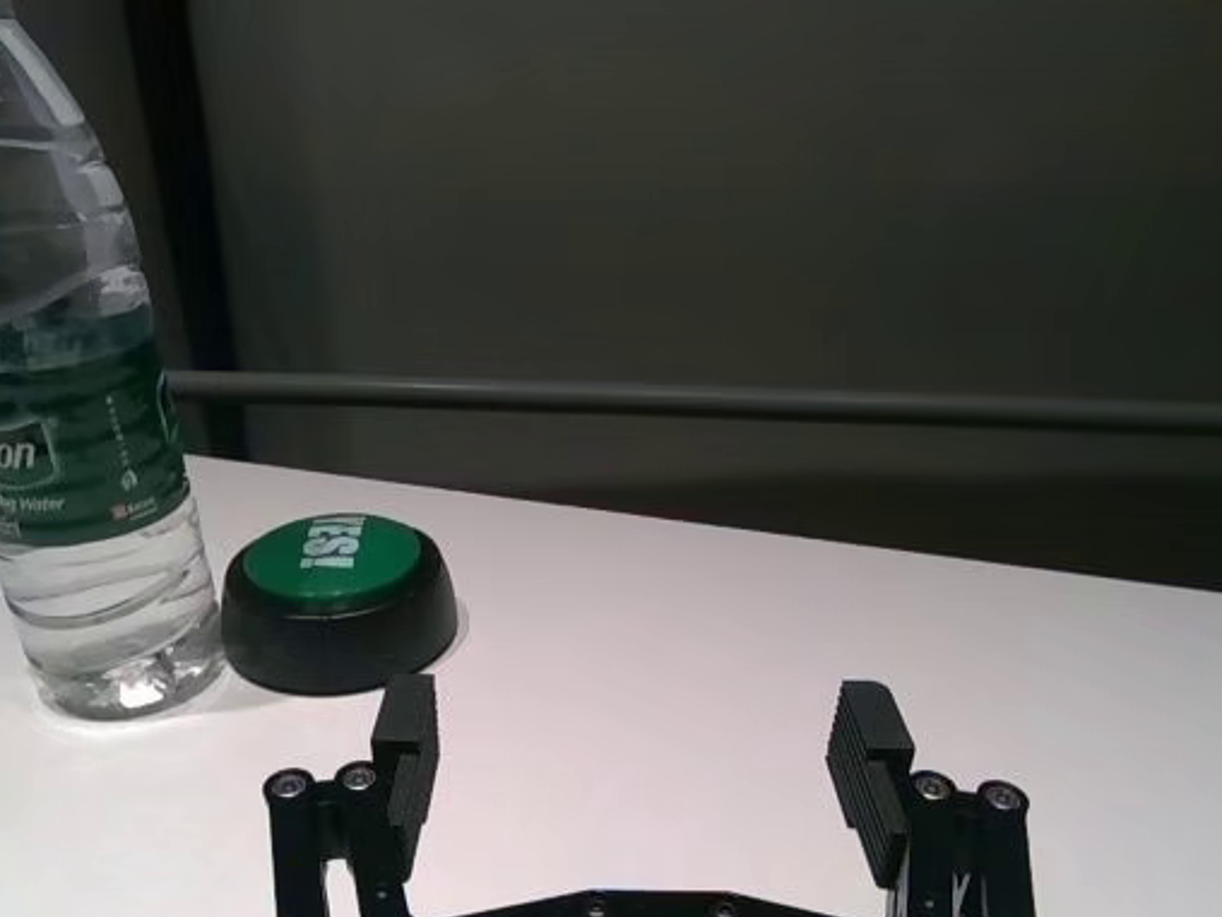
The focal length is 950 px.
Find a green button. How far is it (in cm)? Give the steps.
Pixel: (335, 564)
Opposite edges: (244, 564), (414, 564)
Size in pixels = 414 − 244 = 170 px
True size ≈ 6.2 cm
Depth = focal length × true size / size in pixels = 950 × 6.2 / 170 = 34.6 cm
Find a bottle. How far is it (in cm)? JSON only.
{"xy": [3, 217], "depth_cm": 22.0}
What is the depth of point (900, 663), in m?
0.351
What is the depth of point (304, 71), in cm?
82.9
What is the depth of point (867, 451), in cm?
92.1
